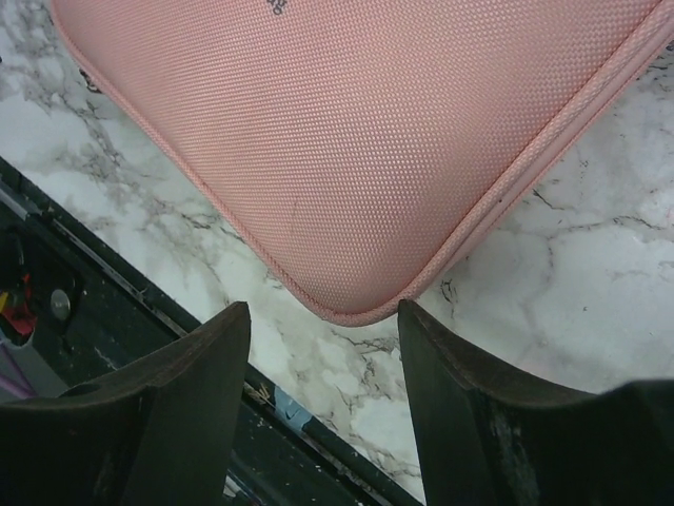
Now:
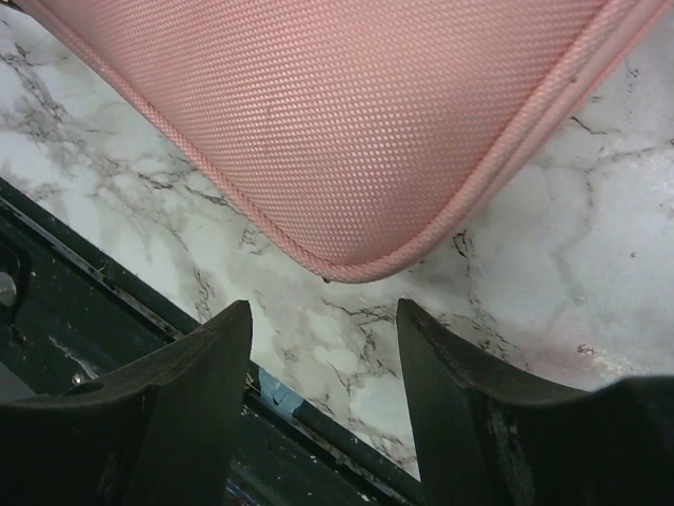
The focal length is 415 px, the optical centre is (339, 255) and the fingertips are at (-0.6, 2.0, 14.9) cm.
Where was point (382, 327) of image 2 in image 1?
[381, 356]
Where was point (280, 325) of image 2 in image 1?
[295, 350]
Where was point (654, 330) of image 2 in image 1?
[602, 372]
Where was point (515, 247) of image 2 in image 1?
[491, 296]
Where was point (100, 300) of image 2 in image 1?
[141, 319]
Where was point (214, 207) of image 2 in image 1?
[244, 246]
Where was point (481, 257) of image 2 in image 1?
[463, 303]
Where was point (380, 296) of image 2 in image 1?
[379, 330]
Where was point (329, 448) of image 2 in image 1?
[332, 460]
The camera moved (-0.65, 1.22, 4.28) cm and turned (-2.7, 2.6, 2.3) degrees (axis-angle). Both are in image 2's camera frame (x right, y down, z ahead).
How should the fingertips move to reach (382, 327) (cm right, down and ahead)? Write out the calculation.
Same point in image 1: (381, 356)
Lens distortion: small
With the camera's turn undone = (381, 356) rotated by (2.7, -2.6, -2.3) degrees = (365, 334)
Shift in x = 365 - 382 = -17 px
Pixels from centre = 365 - 339 = 26 px
Depth = (focal length * move right - pixels from centre * move ahead) / shift = (415 * (-0.65) - 26 * 4.28) / (-17) = (-269.75 - 111.28) / (-17) = -381.03 / (-17) = 22.4 cm
Right of the camera = (x - centre x) * depth / focal length = (382 - 339) * 22.4 / 415 = 2.3 cm
Down from the camera = (y - centre y) * depth / focal length = (327 - 255) * 22.4 / 415 = 3.9 cm
From the fingertips = (right, down, depth) - fingertips = (2.3, 3.9, 22.4) - (-0.6, 2.0, 14.9) = (2.9, 1.9, 7.5) cm
Is that point where the fingertips would close? no
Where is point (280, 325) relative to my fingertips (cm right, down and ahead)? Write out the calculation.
Same point in image 1: (295, 350)
Lens distortion: small
With the camera's turn undone = (295, 350) rotated by (2.7, -2.6, -2.3) degrees = (280, 332)
Shift in y = 332 - 325 = 7 px, too small to triangulate
Depth by eye ≈ 24.1 cm
Right of the camera = (x - centre x) * depth / focal length = (280 - 339) * 24.1 / 415 = -3.4 cm
Down from the camera = (y - centre y) * depth / focal length = (325 - 255) * 24.1 / 415 = 4.1 cm
From the fingertips = (right, down, depth) - fingertips = (-3.4, 4.1, 24.1) - (-0.6, 2.0, 14.9) = (-2.8, 2.1, 9.2) cm
Is that point where the fingertips would close? no
